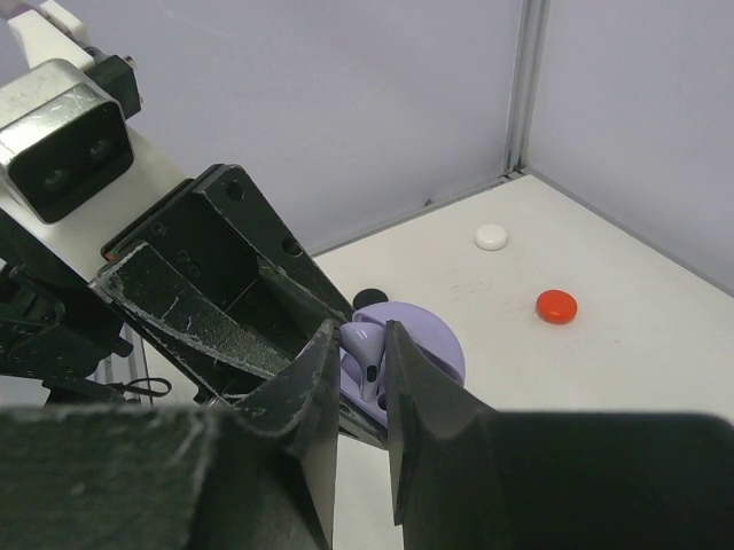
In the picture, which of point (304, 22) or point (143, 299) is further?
point (304, 22)

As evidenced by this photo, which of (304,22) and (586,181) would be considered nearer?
(304,22)

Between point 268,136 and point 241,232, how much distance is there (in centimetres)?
50.3

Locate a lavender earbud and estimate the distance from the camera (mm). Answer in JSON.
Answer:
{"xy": [369, 347], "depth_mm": 149}

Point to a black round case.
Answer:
[369, 298]

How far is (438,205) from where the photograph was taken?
809 millimetres

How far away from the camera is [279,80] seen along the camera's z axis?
59.9 cm

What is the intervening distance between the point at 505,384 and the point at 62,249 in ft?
1.48

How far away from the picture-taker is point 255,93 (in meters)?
0.60

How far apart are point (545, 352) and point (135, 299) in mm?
482

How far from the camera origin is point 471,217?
740 mm

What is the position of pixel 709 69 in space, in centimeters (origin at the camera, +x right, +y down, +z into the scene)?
(39.8, -24.5, 51.7)

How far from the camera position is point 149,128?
563 millimetres

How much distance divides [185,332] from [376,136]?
2.014 feet

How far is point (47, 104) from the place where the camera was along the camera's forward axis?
0.14 meters

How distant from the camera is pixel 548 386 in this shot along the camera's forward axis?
49.8 cm

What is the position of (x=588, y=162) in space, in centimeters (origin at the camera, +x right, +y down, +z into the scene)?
(35.8, -18.9, 72.1)

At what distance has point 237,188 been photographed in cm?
18.5

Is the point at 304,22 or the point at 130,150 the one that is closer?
the point at 130,150
